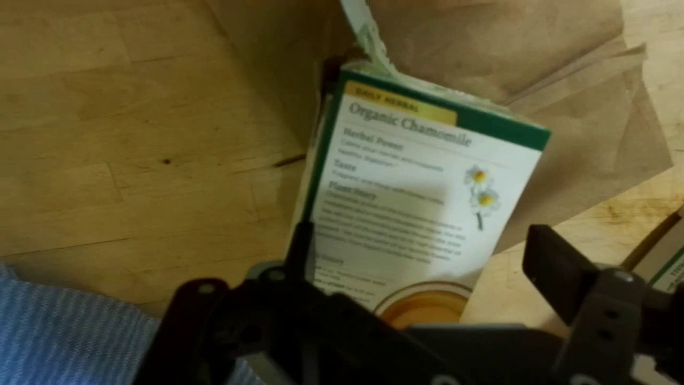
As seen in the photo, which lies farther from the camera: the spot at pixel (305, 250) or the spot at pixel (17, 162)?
The spot at pixel (17, 162)

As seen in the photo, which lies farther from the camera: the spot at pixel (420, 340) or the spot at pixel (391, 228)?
The spot at pixel (391, 228)

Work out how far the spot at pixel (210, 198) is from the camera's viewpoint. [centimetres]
22.0 centimeters

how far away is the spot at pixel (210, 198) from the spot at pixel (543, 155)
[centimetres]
18.7 centimeters

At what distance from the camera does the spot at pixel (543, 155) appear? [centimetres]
21.8 centimeters

